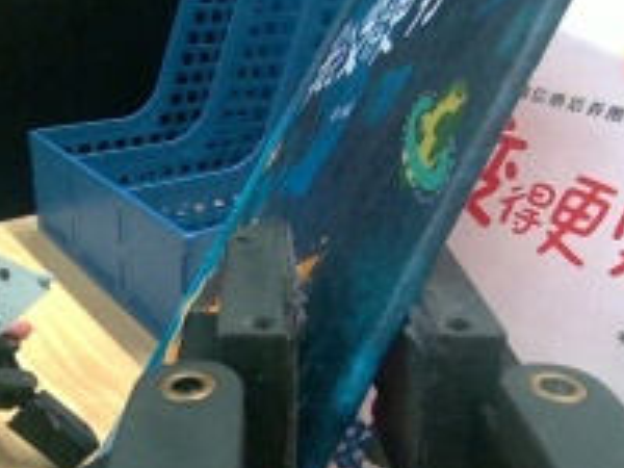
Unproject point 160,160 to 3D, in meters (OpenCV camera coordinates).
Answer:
(-0.125, -0.060, 0.549)

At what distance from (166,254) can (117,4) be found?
40.44 inches

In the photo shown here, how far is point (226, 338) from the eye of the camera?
0.076 metres

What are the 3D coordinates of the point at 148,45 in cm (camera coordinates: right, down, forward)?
(-33.3, -38.1, 135.5)

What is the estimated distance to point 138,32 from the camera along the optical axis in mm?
1330

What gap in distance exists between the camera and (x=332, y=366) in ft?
0.294

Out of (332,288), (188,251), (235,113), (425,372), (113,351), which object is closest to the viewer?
(425,372)

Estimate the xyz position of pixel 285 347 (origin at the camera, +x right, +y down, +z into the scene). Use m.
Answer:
(-0.003, 0.013, 0.077)

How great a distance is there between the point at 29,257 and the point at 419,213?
51.0 cm

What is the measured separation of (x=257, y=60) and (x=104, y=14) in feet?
2.704

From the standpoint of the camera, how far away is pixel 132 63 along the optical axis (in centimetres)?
134.4

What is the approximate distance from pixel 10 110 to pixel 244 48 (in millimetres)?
822

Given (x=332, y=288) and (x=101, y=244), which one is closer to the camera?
(x=332, y=288)

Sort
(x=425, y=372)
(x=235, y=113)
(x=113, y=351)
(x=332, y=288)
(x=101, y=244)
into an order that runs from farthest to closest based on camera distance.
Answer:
1. (x=235, y=113)
2. (x=101, y=244)
3. (x=113, y=351)
4. (x=332, y=288)
5. (x=425, y=372)

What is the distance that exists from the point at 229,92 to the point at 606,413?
0.525m

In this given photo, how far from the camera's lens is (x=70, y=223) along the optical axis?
1.709ft

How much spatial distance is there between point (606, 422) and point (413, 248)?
0.098ft

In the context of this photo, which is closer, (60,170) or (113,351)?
(113,351)

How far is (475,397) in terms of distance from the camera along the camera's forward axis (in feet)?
0.252

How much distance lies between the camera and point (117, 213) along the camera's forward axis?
44.9 centimetres

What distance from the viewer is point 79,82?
50.50 inches

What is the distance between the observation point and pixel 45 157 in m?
0.533

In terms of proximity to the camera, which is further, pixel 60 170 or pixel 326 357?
pixel 60 170
